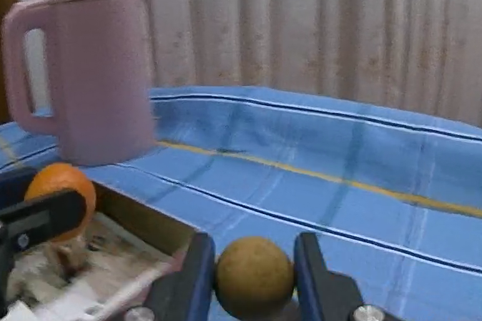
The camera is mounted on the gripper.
Q1. Using clock directions with 12 straight ahead, is the orange at pixel (59, 176) nearer 3 o'clock or 9 o'clock for someone behind the camera facing the same way?
A1. 9 o'clock.

Q2. If this photo were mirrored by mistake, on which side of the orange at pixel (59, 176) would the small tan round fruit at pixel (256, 281) appear, right or left?
A2. Left.

